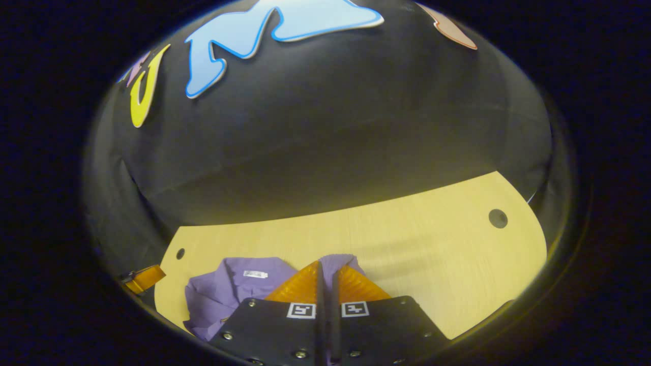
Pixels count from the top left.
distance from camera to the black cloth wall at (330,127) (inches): 8.4
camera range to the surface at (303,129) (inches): 8.5
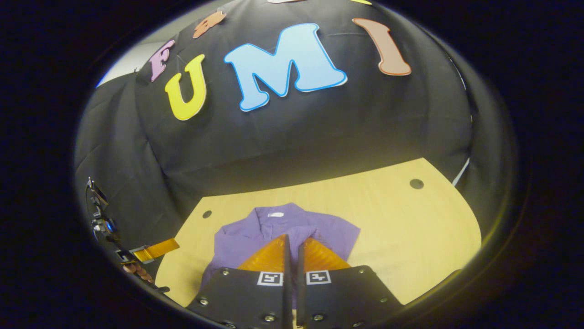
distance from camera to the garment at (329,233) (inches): 12.5
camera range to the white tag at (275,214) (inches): 17.1
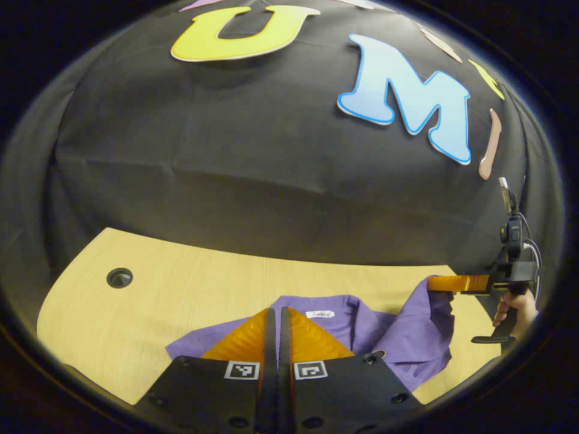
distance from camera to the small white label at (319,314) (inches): 12.5
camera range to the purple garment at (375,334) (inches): 10.6
